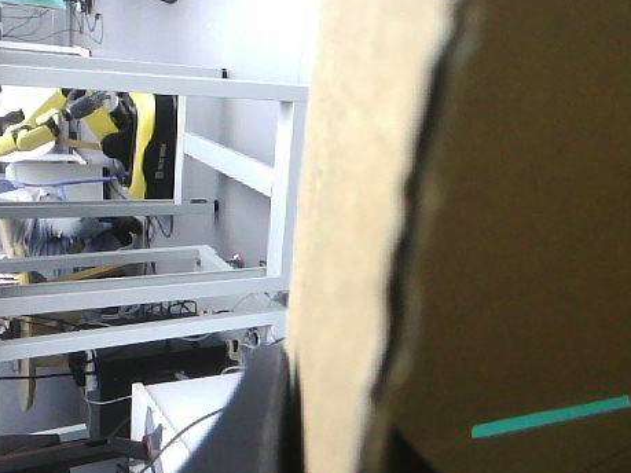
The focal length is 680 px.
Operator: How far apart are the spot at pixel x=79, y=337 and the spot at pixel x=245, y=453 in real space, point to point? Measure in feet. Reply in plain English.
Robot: Just about 6.4 ft.
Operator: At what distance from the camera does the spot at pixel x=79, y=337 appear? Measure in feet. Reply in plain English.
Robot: 6.3 ft from the camera.
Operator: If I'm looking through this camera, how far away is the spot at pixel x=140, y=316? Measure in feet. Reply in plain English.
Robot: Close to 7.3 ft.
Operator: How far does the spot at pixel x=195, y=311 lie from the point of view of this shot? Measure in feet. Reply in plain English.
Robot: Maybe 7.7 ft.
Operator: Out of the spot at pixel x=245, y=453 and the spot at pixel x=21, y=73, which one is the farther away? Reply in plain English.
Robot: The spot at pixel x=21, y=73.
